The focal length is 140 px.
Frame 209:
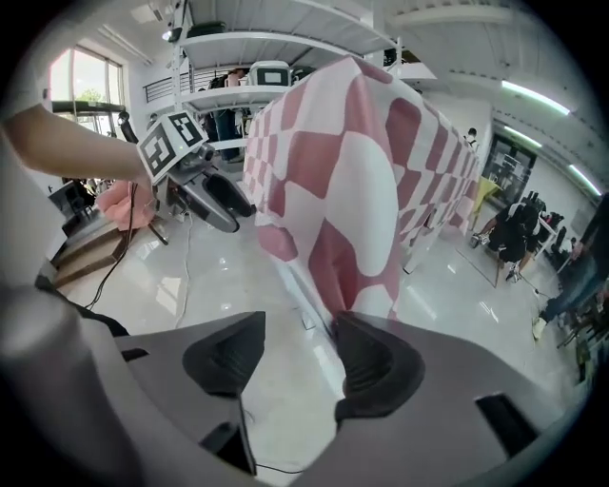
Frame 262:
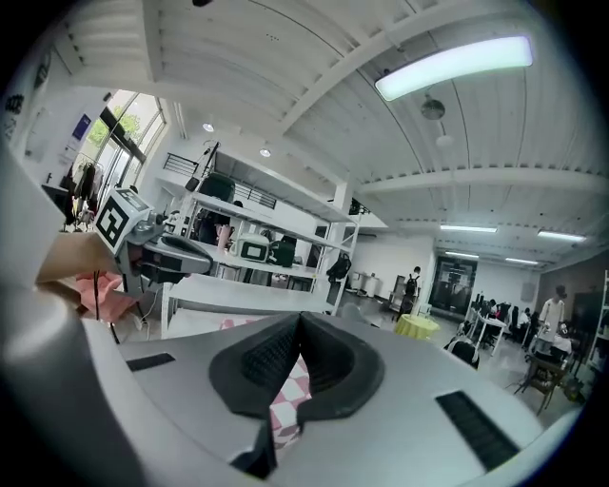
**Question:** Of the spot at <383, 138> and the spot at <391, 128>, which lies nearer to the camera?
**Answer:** The spot at <391, 128>.

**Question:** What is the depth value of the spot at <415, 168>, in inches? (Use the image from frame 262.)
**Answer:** 71.0in.

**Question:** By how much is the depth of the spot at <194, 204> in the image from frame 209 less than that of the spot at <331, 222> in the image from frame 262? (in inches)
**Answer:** 92.8in.

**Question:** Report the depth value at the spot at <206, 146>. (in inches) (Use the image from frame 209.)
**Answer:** 6.9in.

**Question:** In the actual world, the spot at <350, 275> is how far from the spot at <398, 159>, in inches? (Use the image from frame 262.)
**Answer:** 195.1in.

